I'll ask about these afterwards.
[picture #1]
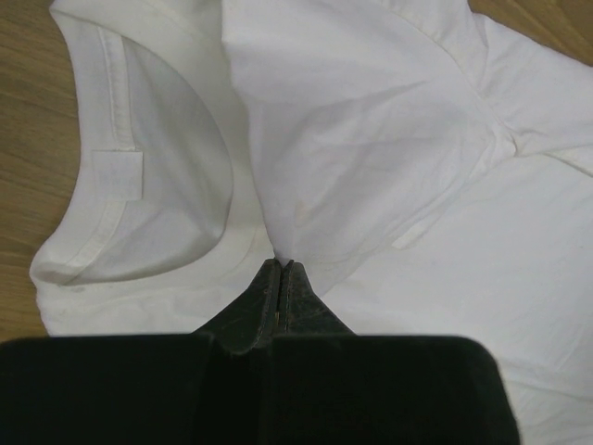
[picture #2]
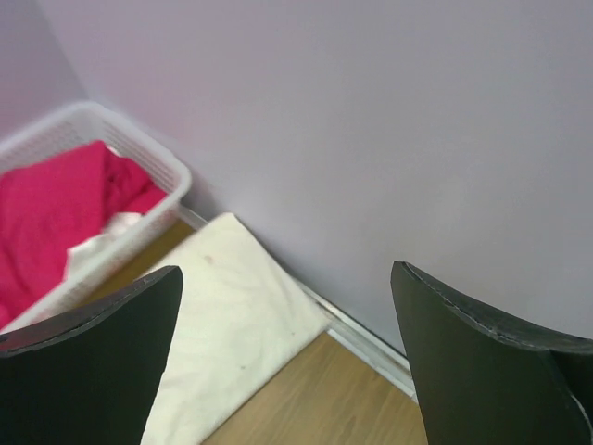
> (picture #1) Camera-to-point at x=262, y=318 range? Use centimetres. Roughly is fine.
9 cm.
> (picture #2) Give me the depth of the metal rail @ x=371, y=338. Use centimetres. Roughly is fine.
50 cm.
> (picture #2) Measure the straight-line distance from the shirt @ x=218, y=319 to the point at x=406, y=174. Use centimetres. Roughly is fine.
32 cm.
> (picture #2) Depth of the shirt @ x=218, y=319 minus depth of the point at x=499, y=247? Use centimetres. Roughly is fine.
21 cm.
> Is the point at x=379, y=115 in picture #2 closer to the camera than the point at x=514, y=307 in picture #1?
Yes.
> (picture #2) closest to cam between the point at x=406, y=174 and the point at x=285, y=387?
The point at x=406, y=174.
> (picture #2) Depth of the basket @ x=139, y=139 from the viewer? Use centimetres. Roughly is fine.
51 cm.
